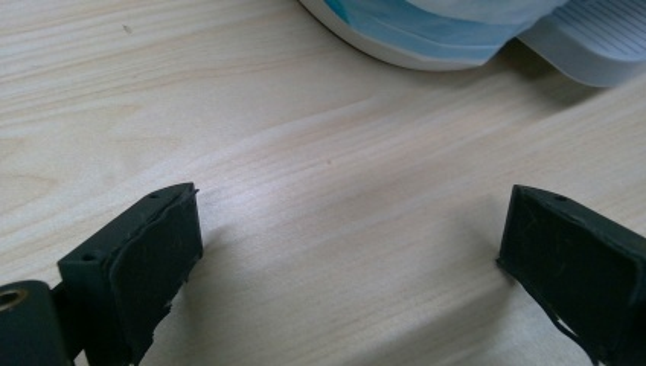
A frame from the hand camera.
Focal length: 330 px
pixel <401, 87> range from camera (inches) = 5.1
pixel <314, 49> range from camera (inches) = 5.4
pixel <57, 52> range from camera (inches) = 5.2
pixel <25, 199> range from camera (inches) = 4.1
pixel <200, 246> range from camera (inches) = 3.7
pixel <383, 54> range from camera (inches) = 4.7
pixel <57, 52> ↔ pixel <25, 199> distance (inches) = 2.6
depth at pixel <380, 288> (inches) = 3.7
